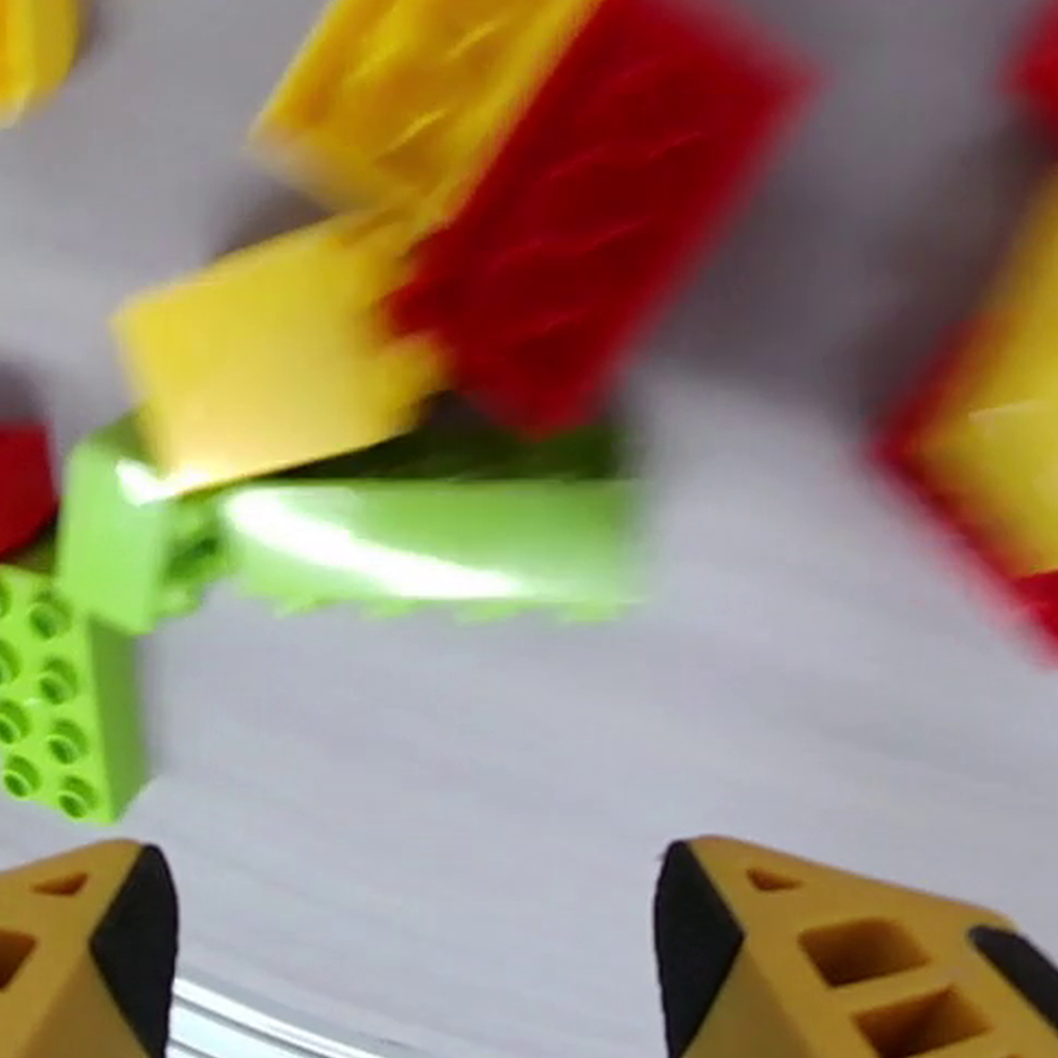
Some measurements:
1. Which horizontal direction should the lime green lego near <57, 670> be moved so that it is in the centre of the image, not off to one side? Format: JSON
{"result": "right"}
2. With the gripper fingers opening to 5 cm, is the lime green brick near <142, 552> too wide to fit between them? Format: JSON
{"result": false}
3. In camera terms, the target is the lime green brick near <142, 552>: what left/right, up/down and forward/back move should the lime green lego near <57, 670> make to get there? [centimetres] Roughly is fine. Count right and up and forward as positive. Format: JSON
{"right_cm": 3, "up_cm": 3, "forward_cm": -3}
